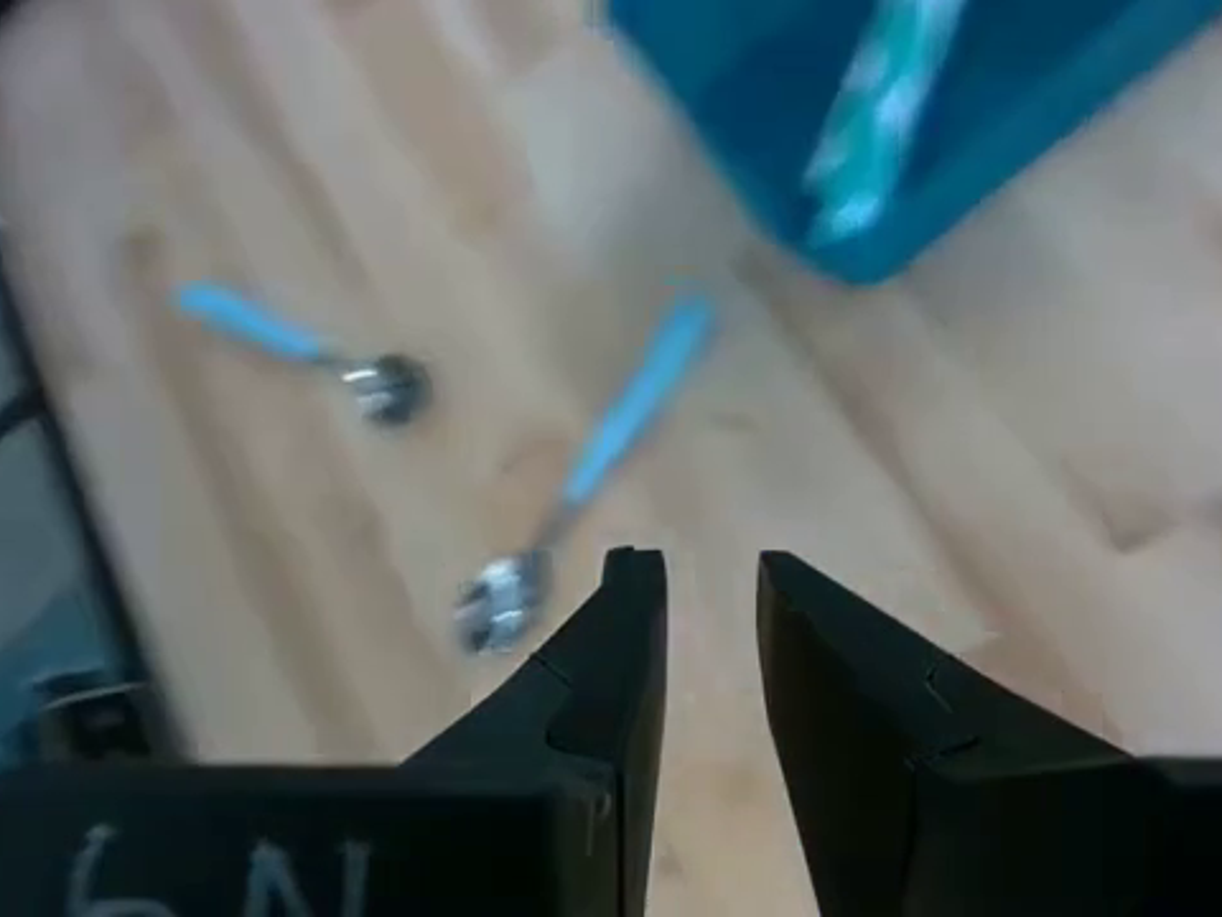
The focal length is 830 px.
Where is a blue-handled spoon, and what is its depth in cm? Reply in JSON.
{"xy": [510, 587], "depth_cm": 31.1}
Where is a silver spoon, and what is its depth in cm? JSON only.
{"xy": [385, 380], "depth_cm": 34.6}
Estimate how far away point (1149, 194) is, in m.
0.255
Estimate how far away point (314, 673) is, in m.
0.349
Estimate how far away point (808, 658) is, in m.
0.084
